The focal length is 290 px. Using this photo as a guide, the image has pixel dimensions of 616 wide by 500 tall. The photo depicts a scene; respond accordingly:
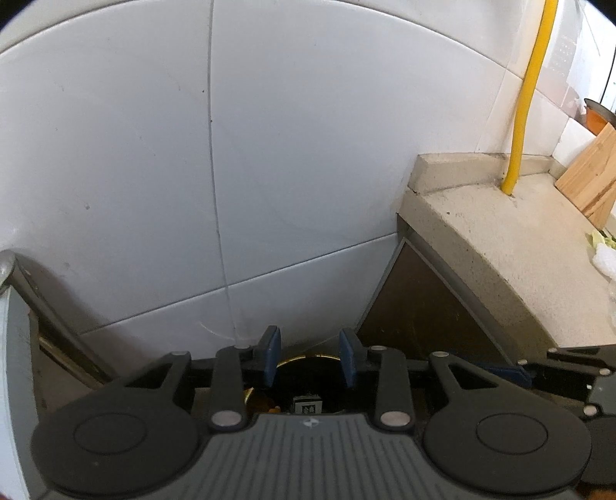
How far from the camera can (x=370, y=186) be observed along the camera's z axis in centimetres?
26.8

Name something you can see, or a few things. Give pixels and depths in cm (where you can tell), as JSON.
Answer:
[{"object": "wooden board", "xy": [589, 185]}, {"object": "carton", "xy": [307, 404], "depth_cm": 49.6}]

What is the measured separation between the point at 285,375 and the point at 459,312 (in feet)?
0.970

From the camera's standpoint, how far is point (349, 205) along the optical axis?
0.897 feet

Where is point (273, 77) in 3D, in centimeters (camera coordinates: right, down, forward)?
(-2.2, -11.6, 14.7)

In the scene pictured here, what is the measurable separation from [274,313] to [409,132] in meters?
0.257

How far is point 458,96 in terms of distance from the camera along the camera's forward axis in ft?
0.738

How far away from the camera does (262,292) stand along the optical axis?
0.308m

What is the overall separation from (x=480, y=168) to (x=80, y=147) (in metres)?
0.416

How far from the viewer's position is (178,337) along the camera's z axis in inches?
11.37

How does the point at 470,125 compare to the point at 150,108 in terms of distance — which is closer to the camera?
the point at 150,108

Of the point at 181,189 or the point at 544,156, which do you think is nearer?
the point at 181,189

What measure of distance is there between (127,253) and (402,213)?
0.927 feet

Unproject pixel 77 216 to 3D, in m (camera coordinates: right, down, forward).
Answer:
(-0.152, -0.033, 0.141)

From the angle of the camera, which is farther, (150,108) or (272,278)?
(272,278)

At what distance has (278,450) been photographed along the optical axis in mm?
50

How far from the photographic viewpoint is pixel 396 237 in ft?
1.191

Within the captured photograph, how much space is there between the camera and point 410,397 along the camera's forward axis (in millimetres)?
65
